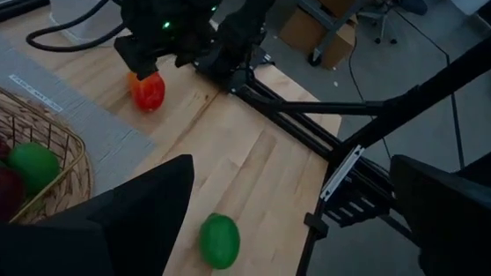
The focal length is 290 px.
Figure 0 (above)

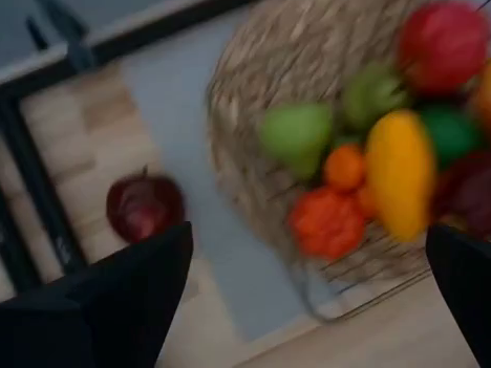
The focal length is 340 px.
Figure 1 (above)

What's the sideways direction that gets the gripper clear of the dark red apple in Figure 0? right
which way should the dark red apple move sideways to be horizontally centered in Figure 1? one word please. right
